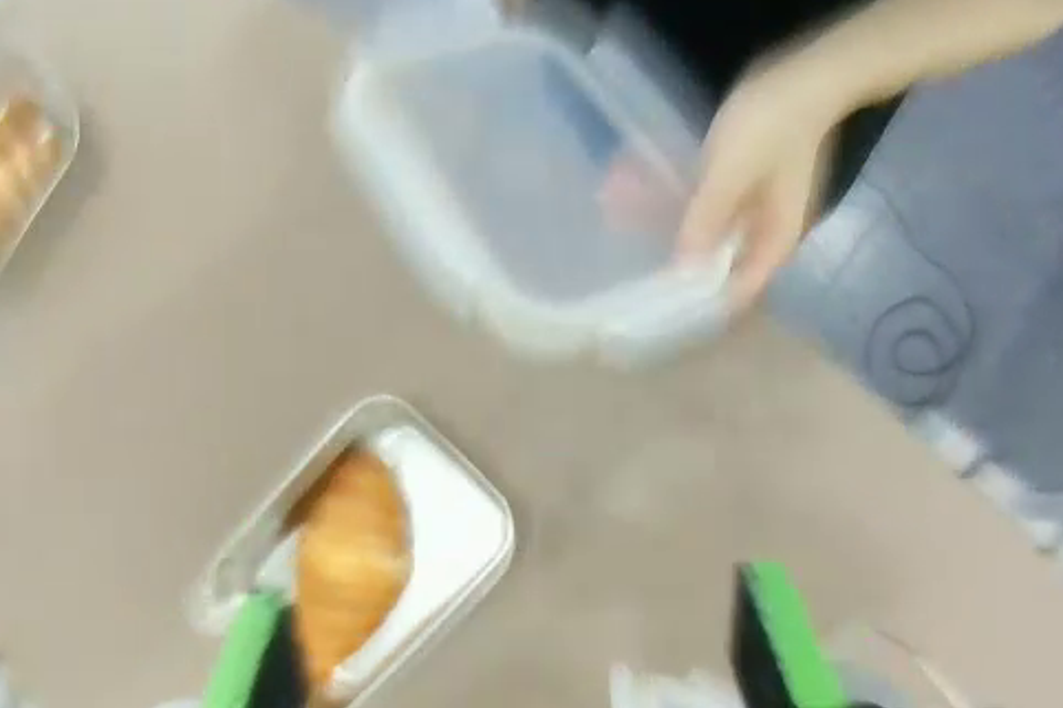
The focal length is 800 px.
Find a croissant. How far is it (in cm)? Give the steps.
Position in the image: (353, 541)
Opposite edges: (352, 446), (352, 651)
Span in the image = 651 - 446 = 205 px
True span ≈ 13.0 cm
Distance = focal length × true span / span in the image = 800 × 13.0 / 205 = 50.7 cm
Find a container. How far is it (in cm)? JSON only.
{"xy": [462, 519], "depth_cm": 50.6}
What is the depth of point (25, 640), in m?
0.539
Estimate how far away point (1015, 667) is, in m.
0.453
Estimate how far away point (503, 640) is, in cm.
49.6
